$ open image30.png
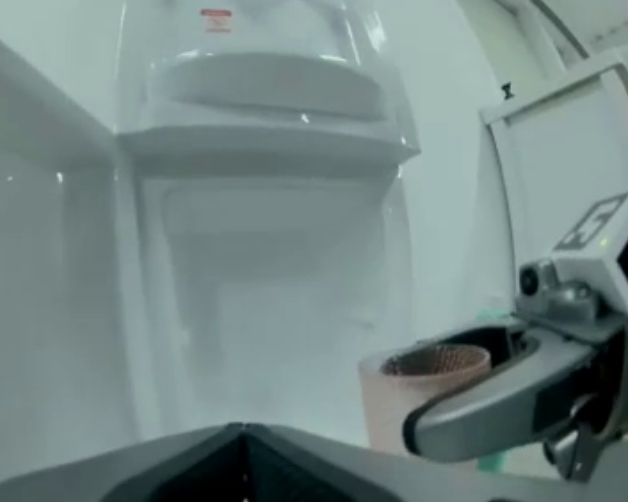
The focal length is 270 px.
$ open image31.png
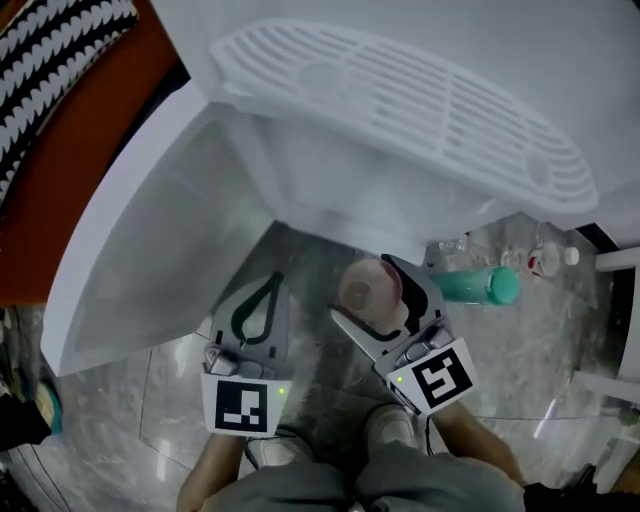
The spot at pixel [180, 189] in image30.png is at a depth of 23.2cm.
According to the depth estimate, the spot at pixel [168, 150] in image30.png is 20.0cm from the camera.
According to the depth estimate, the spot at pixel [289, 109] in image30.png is 21.3cm from the camera.
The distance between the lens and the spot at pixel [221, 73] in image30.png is 18.2cm.
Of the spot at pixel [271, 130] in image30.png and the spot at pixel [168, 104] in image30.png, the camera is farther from the spot at pixel [271, 130] in image30.png.
